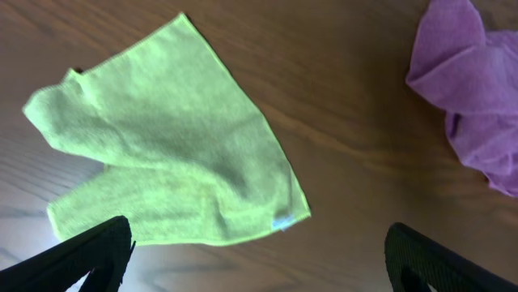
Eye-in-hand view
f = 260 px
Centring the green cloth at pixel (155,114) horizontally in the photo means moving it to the right.
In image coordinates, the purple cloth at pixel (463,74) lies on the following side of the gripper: right.
